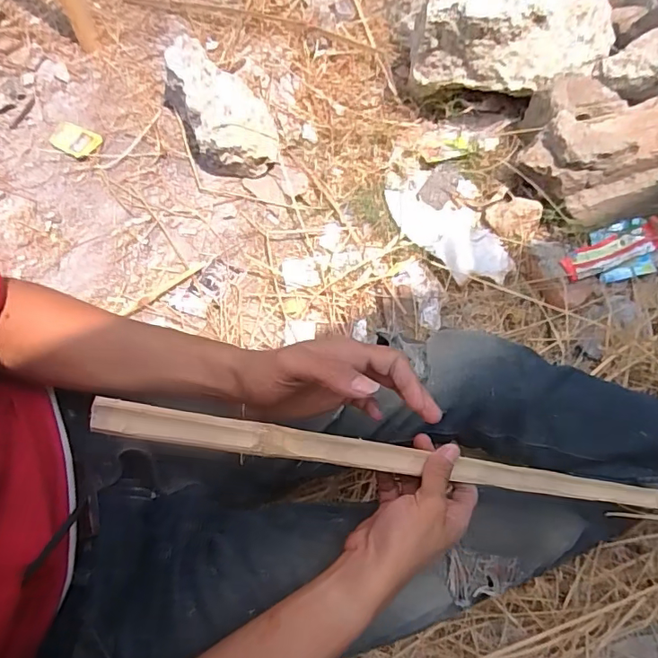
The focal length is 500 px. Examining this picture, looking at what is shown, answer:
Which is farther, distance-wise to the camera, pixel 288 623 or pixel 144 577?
pixel 144 577

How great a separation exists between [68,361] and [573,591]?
706 millimetres

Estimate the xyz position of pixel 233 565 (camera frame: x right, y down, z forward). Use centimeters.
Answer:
(-9.1, 22.7, 44.6)

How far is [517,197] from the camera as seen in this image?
39.00 inches

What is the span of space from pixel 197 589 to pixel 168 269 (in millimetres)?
689

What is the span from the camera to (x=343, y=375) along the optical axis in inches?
13.04

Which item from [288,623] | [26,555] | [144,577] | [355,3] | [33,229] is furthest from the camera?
[355,3]

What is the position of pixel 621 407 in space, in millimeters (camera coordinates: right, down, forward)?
(363, 104, 637)

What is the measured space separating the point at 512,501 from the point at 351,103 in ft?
3.03

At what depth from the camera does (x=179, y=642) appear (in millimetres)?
396

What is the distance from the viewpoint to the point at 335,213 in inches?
41.26

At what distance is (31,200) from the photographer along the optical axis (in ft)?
3.39

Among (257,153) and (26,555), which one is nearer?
(26,555)

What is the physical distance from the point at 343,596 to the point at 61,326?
309mm

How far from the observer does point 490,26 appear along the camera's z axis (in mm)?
971

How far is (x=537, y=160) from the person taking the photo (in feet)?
3.10

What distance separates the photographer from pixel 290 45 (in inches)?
47.35

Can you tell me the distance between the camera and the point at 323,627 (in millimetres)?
339

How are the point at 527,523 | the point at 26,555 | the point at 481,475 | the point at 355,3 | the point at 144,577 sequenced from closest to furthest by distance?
the point at 26,555
the point at 144,577
the point at 481,475
the point at 527,523
the point at 355,3

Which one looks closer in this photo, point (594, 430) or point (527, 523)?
point (527, 523)

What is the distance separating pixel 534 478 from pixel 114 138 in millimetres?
1052

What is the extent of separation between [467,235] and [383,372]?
62.2cm

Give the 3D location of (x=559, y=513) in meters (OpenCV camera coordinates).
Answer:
(0.260, 0.213, 0.555)
